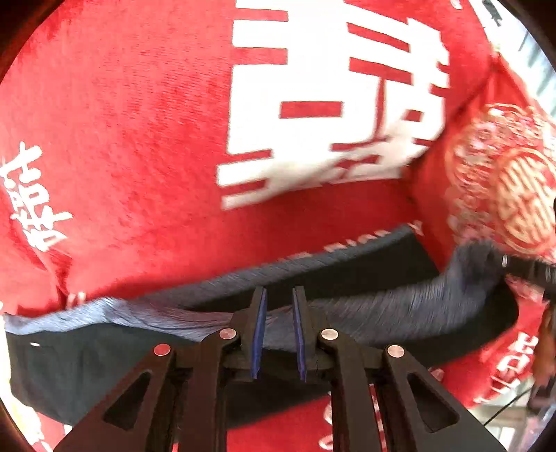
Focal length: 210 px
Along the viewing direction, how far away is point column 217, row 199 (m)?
0.25 meters

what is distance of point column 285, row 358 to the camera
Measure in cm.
22 centimeters

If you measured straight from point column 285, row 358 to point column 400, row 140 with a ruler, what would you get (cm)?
34 centimeters

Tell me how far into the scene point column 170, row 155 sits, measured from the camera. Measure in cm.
18 centimeters

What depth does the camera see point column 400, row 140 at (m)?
0.27 meters

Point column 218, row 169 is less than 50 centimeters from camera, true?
yes

